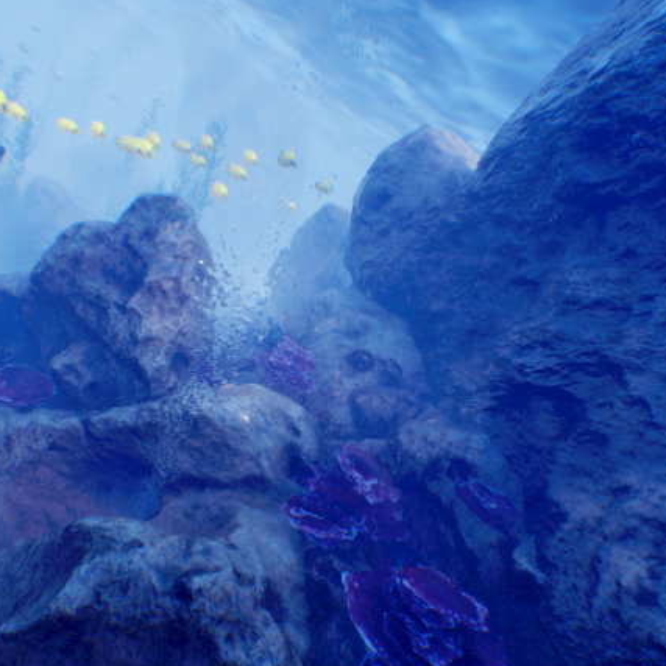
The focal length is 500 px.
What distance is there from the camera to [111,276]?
7618mm

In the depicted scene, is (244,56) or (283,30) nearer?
(283,30)

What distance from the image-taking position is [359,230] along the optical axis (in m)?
11.2

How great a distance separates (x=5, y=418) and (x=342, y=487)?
4.47 m

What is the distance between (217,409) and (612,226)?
572 centimetres

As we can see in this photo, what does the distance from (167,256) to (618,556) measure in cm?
694

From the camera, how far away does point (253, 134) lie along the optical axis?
38.2 m

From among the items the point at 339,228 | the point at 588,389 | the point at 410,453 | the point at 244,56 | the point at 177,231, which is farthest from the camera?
the point at 244,56

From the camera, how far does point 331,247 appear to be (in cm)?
1603

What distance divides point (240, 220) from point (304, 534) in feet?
122

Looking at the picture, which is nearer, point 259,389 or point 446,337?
point 259,389

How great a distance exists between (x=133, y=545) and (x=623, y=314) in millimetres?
6004

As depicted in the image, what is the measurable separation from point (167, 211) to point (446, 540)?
632 centimetres

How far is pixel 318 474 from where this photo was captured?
6.31m

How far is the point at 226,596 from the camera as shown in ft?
13.7

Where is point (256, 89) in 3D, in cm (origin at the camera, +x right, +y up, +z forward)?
(-561, 1781, 3849)

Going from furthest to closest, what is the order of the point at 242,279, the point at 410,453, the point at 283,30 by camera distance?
the point at 242,279, the point at 283,30, the point at 410,453

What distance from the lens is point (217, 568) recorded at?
4.33 m

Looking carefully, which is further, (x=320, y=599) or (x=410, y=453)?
(x=410, y=453)

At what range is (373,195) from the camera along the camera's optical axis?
10.9 m

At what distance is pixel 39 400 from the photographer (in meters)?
7.04

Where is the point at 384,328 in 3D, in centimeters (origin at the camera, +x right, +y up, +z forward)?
(103, 6, 991)

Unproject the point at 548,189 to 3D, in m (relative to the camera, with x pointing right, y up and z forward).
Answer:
(3.14, 2.07, 7.42)
